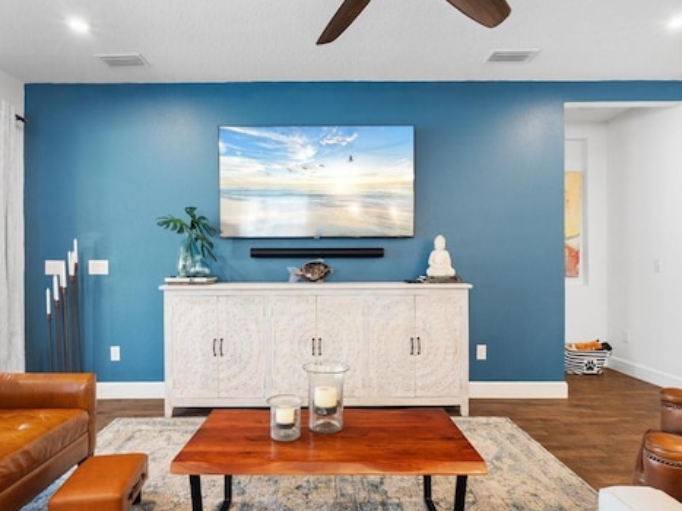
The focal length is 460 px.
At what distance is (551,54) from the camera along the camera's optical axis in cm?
347

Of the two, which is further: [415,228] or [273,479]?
[415,228]

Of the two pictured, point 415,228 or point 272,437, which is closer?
point 272,437

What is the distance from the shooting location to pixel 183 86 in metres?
3.90

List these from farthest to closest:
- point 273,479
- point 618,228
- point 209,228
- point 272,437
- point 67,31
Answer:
point 618,228 → point 209,228 → point 67,31 → point 273,479 → point 272,437

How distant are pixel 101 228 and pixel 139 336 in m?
0.98

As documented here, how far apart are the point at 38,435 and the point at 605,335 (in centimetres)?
517

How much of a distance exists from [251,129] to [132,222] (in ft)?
4.26

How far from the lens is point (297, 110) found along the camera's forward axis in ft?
12.9

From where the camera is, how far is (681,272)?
160 inches

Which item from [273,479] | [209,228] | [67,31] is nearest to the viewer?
[273,479]

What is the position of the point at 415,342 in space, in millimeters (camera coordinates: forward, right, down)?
(3448, 558, 660)

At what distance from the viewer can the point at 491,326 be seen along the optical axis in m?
3.93

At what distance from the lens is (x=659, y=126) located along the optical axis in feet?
14.1

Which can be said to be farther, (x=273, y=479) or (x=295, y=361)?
(x=295, y=361)

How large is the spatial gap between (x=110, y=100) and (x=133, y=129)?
0.32 meters

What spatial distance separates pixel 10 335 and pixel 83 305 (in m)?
0.55

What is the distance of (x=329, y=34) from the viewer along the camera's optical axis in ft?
7.44

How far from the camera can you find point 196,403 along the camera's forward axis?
11.1 ft

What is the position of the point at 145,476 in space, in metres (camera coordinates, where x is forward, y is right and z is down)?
(2.03, -0.90, 1.01)

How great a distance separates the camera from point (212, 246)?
3.84 metres

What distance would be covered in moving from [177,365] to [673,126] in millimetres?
4671

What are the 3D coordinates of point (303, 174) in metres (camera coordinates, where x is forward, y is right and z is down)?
(3.85, -0.32, -0.68)
